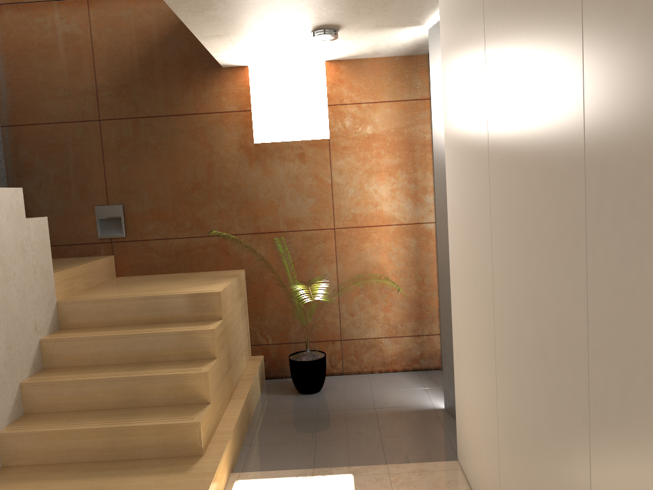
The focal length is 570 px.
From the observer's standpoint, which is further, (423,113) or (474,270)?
(423,113)

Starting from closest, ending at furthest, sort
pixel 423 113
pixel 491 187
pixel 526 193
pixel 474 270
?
pixel 526 193 < pixel 491 187 < pixel 474 270 < pixel 423 113

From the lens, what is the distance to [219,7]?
3.02 metres

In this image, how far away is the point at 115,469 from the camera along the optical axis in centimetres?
282

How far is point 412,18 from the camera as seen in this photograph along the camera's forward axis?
3.44 meters

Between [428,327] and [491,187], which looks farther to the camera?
[428,327]

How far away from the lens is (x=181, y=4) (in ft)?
9.64

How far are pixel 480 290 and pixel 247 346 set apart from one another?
2.54 metres

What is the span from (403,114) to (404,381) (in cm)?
209

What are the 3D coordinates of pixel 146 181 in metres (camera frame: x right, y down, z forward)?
(-1.44, -0.51, 4.52)

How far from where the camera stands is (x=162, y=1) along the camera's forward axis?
4384 mm

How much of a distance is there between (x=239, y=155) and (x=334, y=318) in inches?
59.6

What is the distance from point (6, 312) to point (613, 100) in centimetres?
306

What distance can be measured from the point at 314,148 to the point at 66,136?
6.48 feet

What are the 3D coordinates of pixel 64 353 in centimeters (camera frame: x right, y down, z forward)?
(-156, 65, 337)

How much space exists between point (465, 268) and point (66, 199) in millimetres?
3385

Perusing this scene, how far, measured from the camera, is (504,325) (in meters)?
2.04

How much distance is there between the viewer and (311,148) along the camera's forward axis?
4481 mm

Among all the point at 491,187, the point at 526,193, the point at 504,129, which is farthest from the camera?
the point at 491,187

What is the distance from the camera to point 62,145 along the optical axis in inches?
177

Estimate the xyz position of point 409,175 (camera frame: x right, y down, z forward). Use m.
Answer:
(0.66, -0.55, 4.50)

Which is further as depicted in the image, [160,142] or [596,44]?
[160,142]

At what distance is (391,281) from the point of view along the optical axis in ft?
15.0
